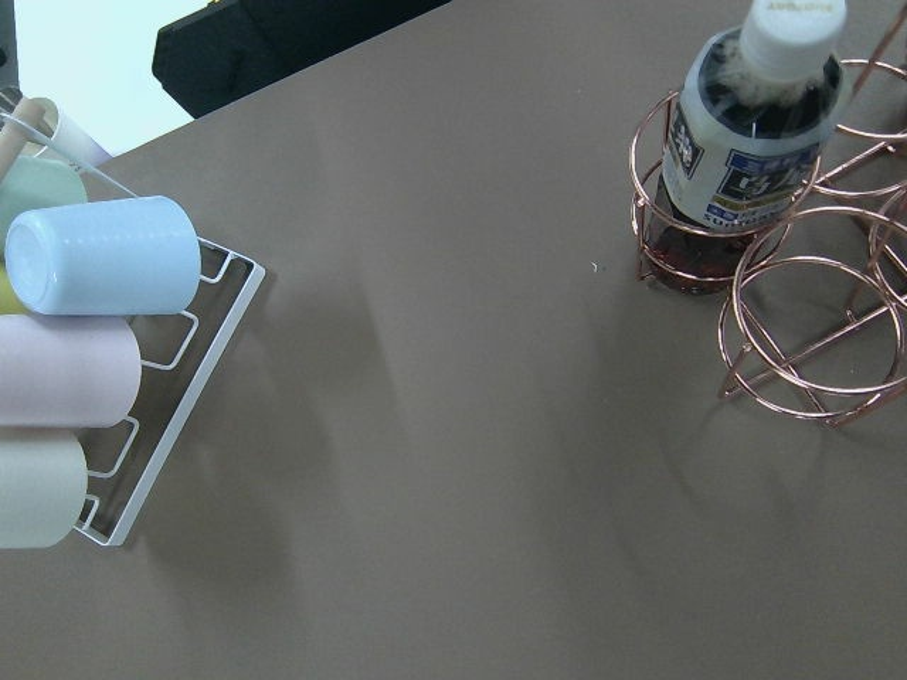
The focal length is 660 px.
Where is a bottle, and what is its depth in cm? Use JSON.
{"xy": [767, 88], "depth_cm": 23.7}
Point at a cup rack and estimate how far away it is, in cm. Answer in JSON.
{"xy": [814, 310], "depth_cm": 39.5}
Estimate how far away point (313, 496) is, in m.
0.442
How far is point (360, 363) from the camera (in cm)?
46.1
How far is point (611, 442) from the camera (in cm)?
40.3
